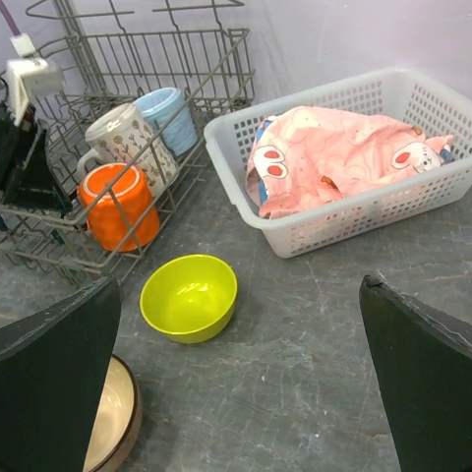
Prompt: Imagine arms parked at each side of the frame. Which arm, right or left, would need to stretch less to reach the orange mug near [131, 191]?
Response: left

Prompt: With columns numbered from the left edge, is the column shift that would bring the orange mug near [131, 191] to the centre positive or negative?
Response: positive

